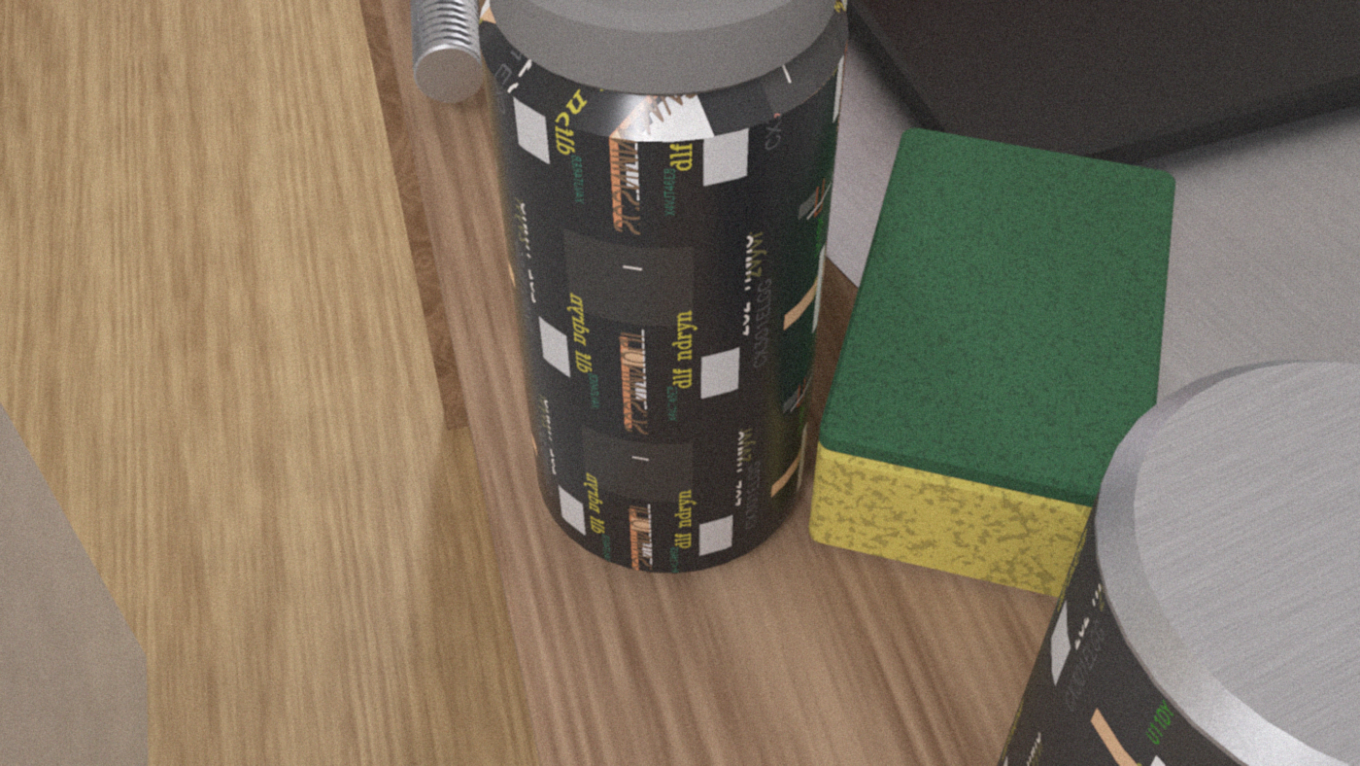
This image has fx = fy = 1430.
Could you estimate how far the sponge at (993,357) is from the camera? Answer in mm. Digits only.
300
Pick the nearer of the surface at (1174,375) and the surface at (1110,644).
surface at (1110,644)
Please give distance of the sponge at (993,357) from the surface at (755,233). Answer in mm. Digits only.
86
